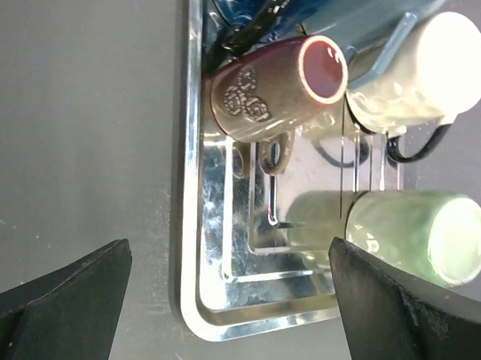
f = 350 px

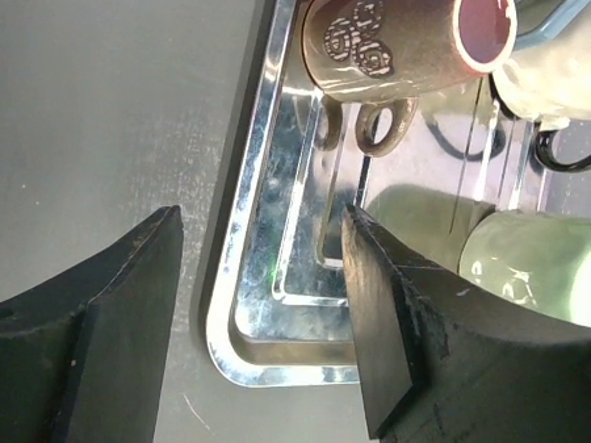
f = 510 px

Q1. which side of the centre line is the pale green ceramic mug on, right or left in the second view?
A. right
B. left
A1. A. right

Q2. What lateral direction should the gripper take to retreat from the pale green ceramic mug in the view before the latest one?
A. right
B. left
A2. B. left

